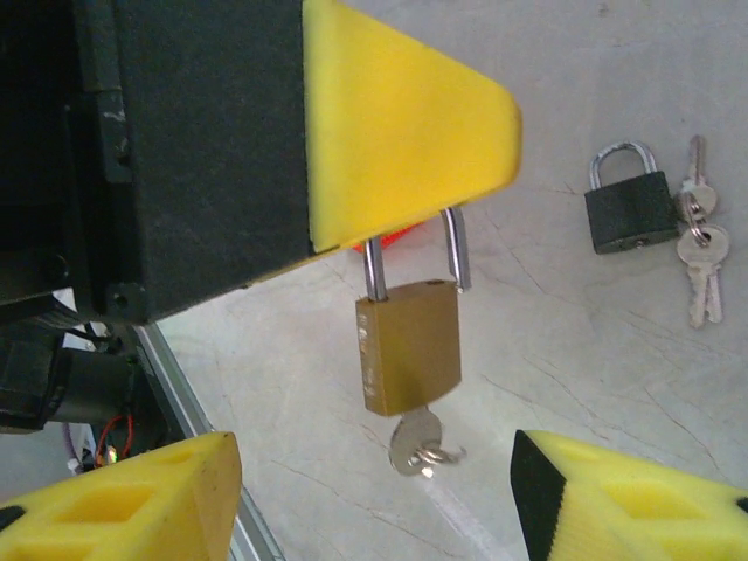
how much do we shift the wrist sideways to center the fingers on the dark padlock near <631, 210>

It comes to 10.7 cm right.

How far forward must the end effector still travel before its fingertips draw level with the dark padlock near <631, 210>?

Approx. 11.6 cm.

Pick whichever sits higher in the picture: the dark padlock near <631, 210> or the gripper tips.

In the picture, the dark padlock near <631, 210> appears higher than the gripper tips.

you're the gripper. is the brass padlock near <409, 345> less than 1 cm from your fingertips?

No.

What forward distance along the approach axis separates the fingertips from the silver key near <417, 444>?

Roughly 0.6 cm.

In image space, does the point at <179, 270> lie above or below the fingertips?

In the photo, the point at <179, 270> is above the fingertips.

